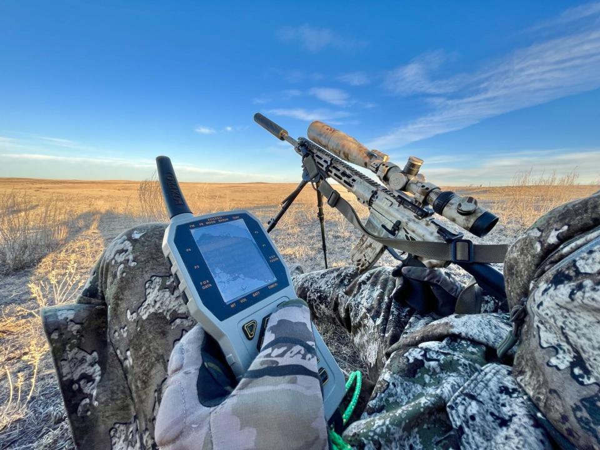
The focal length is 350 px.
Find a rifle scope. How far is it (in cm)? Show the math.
Location: (405, 179)
Opposite edges: (309, 126), (493, 227)
Size in the image = √((493 - 309)² + (227 - 126)²) = 210 px
Actual size ≈ 36.1 cm
Depth = focal length · actual size / size in the image = 350 · 36.1 / 210 = 60.2 cm
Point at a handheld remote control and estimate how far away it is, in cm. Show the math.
Location: (233, 282)
Opposite edges: (156, 158), (332, 413)
Size in the image = √((332 - 156)² + (413 - 158)²) = 310 px
Actual size ≈ 26.3 cm
Depth = focal length · actual size / size in the image = 350 · 26.3 / 310 = 29.7 cm
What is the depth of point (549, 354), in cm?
22.4
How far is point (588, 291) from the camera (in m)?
0.208
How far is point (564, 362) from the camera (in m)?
0.217
